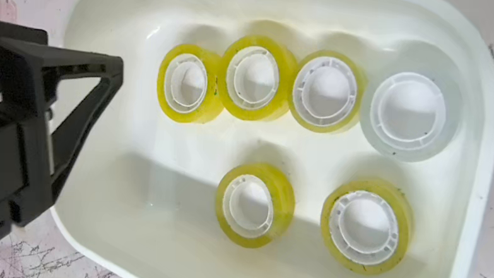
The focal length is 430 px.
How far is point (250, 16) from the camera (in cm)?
26.7
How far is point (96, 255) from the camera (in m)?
0.257
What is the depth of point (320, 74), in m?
0.240
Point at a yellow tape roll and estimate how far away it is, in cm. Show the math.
Position in the image: (255, 196)
Opposite edges: (219, 224), (290, 183)
Apparent span = √((290 − 219)² + (224 − 183)²) = 82 px
Physical span ≈ 5.1 cm
Depth = focal length × physical span ÷ apparent span = 430 × 5.1 ÷ 82 = 26.7 cm
